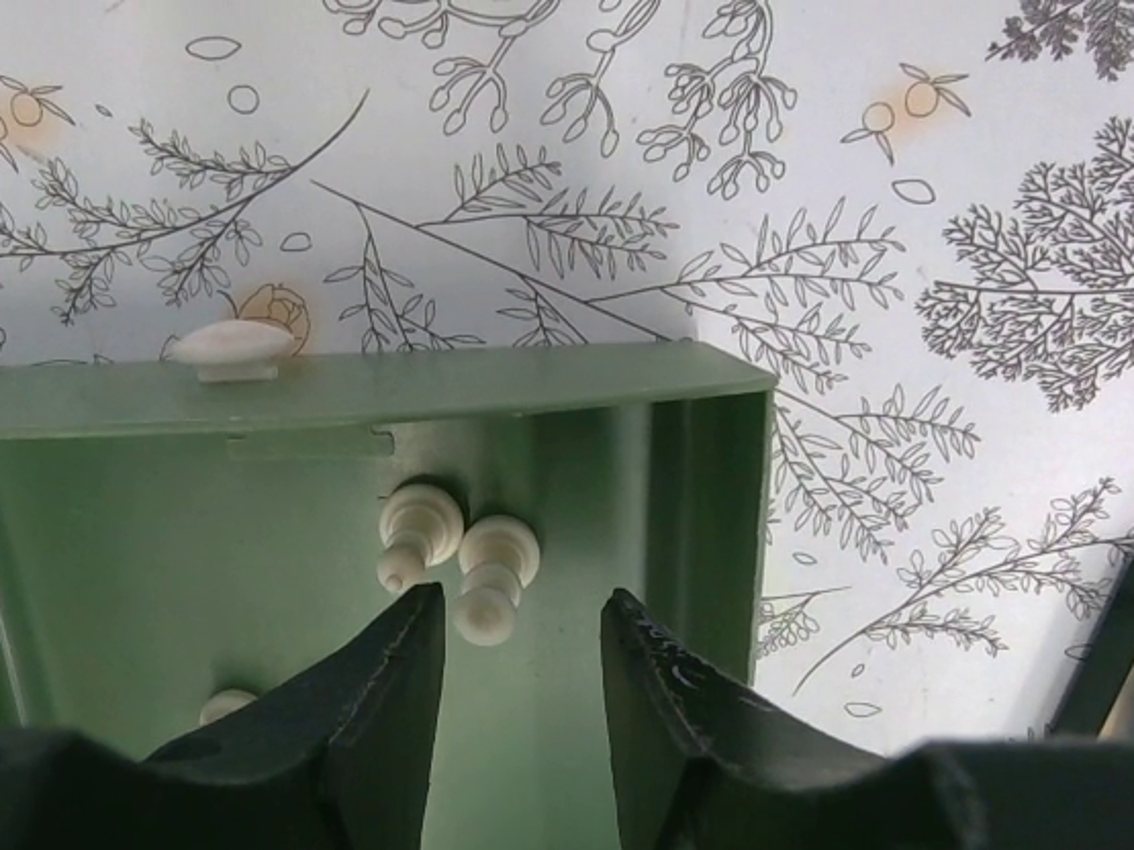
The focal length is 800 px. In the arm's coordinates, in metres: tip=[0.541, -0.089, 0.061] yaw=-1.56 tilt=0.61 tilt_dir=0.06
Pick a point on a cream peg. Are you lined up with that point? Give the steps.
Cream peg: at (489, 609)
Spot straight below the gripper: (525, 552)
Offset right in the image ≈ -0.006 m
Offset up in the image ≈ -0.005 m
Image right, in the arm's axes = (cos(yaw), sin(yaw)) = (cos(-1.56), sin(-1.56)) = (0.011, -1.000)
Image up, in the arm's axes = (-sin(yaw), cos(yaw)) = (1.000, 0.011)
Move = offset right · image right + offset up · image up = -0.006 · (0.011, -1.000) + (-0.005) · (1.000, 0.011) = (-0.005, 0.006) m
Goal = tip + move = (0.541, -0.089) + (-0.005, 0.006) = (0.536, -0.083) m
Length of the move = √((-0.005)² + 0.006²) = 0.008 m
Lined up (within 0.02 m)? 0.008 < 0.02, so yes
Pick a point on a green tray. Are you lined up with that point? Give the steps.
Green tray: at (285, 391)
Spot straight below the gripper: (525, 552)
Offset right in the image ≈ -0.040 m
Offset up in the image ≈ 0.038 m
Image right, in the arm's axes = (cos(yaw), sin(yaw)) = (cos(-1.56), sin(-1.56)) = (0.011, -1.000)
Image up, in the arm's axes = (-sin(yaw), cos(yaw)) = (1.000, 0.011)
Move = offset right · image right + offset up · image up = -0.040 · (0.011, -1.000) + 0.038 · (1.000, 0.011) = (0.038, 0.040) m
Goal = tip + move = (0.541, -0.089) + (0.038, 0.040) = (0.579, -0.049) m
Length of the move = √(0.038² + 0.040²) = 0.055 m
Lined up (within 0.02 m)? 0.055 ≥ 0.02, so no
